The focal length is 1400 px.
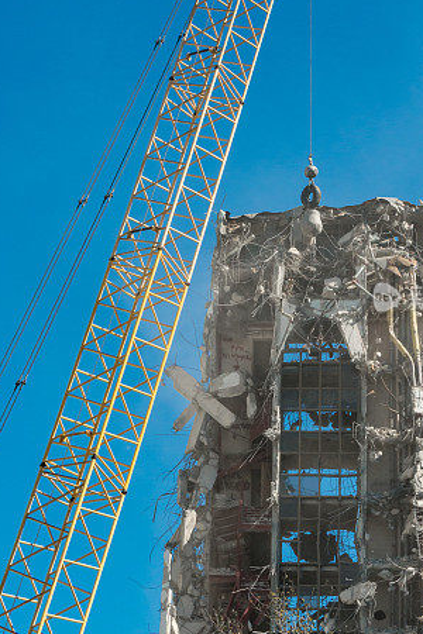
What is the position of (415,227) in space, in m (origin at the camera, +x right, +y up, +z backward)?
(8.88, 3.90, -60.74)

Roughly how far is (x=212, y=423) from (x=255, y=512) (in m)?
4.25

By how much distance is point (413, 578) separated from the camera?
5260 centimetres

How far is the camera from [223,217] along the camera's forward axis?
204ft

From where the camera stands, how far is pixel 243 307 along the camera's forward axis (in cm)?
6006

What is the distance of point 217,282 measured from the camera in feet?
197

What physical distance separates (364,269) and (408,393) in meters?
5.49

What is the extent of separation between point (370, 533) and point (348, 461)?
3167mm

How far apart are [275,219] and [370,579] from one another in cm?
1709

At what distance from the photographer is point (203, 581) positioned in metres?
54.8

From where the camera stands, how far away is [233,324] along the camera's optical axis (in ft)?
197

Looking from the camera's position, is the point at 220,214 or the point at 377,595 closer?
the point at 377,595

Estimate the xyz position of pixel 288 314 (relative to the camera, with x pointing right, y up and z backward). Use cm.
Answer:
(313, 9, -5674)

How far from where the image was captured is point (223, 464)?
58.1m

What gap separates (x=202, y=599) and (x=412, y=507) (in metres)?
8.86

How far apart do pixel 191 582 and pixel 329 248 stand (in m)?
15.7

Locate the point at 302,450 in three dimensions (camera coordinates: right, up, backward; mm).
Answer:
(3657, -5356, -56154)

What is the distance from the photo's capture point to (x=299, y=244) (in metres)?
60.1

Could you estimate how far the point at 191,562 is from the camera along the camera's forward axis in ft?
178

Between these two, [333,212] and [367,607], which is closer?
[367,607]
